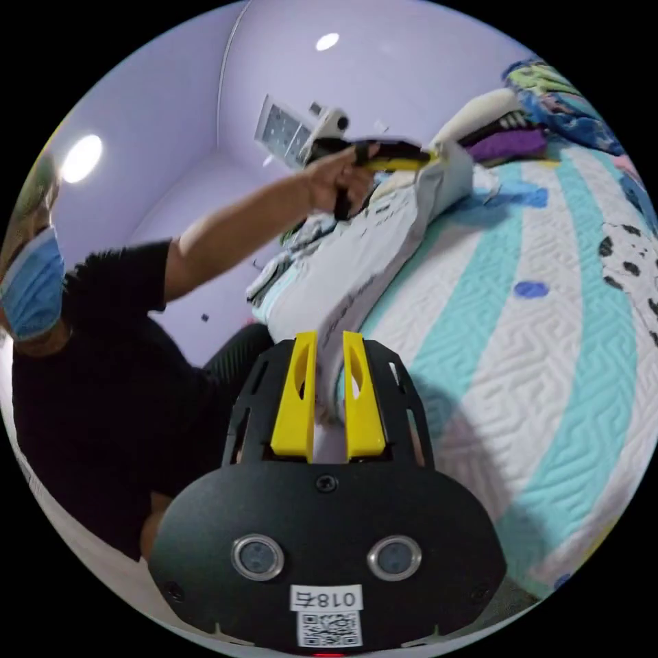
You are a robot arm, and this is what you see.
Seen from the camera, the point at (346, 476) lies at a depth of 46 mm.
Looking through the camera, the point at (265, 501) is about 39 mm away.
Taking depth into account, the point at (265, 501) and the point at (282, 497) are 5 mm apart.
The segment joining the point at (346, 476) and the point at (290, 476) has a length of 16 mm.
The image puts the point at (279, 479) at a depth of 44 mm.
Looking through the camera, the point at (369, 504) is about 39 mm away.
The estimated depth of the point at (236, 487) from the camera is 41 mm.
The point at (290, 476) lies at roughly 45 mm from the camera.
